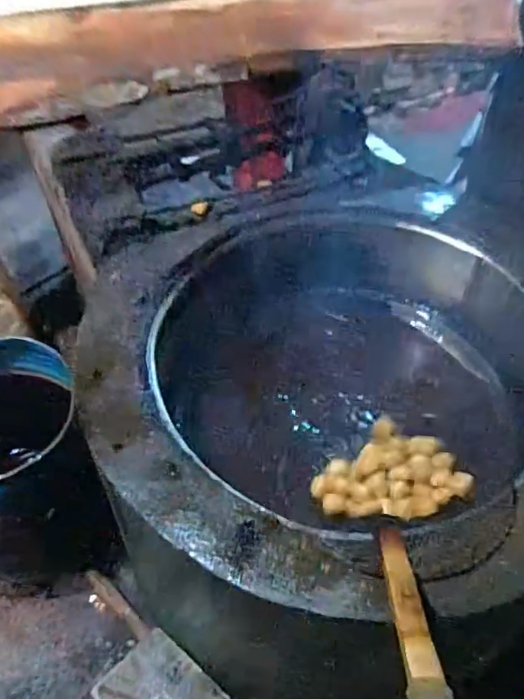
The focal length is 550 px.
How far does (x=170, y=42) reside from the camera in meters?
1.422

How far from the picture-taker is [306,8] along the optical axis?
1.514 metres

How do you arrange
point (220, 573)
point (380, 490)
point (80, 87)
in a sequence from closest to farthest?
1. point (220, 573)
2. point (380, 490)
3. point (80, 87)

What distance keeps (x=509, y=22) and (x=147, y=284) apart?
1107 mm

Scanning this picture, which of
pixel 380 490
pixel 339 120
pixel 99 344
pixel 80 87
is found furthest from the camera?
pixel 339 120

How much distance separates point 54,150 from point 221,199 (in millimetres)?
359

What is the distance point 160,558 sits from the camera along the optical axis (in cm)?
121.9

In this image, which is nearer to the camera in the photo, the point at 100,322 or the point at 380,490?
the point at 380,490

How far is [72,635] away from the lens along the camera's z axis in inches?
50.03

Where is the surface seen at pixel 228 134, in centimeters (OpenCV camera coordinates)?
(-7.4, -47.0, 146.1)

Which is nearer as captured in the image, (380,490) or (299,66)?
(380,490)

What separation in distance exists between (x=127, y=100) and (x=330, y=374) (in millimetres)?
734

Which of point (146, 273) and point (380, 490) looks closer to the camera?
point (380, 490)

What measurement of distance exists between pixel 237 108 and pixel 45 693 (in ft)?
4.823

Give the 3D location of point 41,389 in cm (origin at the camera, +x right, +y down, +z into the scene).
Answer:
(-52.4, 10.9, 135.7)

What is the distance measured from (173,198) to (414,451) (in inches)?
30.77

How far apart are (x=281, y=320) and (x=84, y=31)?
69.7 cm

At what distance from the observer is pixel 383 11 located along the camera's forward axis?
153.6 centimetres

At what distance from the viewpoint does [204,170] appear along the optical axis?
4.625 feet

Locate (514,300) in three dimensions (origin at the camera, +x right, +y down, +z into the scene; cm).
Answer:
(58.4, -9.8, 132.7)

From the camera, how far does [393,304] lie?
58.71 inches

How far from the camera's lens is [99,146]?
1.327 metres

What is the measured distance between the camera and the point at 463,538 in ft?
2.624
